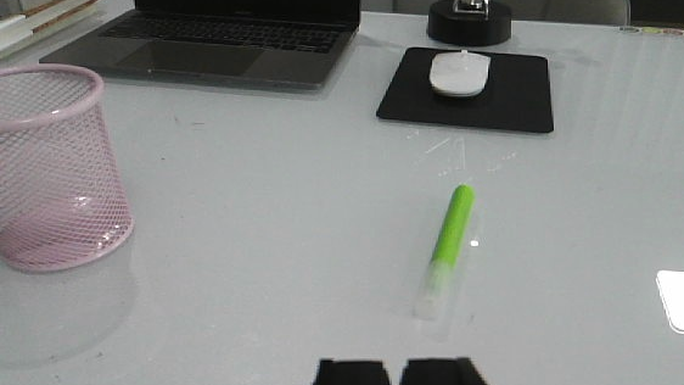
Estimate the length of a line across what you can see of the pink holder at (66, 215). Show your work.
Actual size ≈ 12.4 cm
Edges: (66, 66), (66, 267)
Apparent size = 267 - 66 = 201 px
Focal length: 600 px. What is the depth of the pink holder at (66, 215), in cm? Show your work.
Distance from the camera = focal length · actual size / apparent size = 600 · 12.4 / 201 = 37.0 cm
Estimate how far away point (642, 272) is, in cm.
38.1
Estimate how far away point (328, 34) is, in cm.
72.8
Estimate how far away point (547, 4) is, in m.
0.941
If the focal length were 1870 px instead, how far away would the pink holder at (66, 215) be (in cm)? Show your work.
Distance from the camera = focal length · actual size / apparent size = 1870 · 12.4 / 201 = 115.4 cm
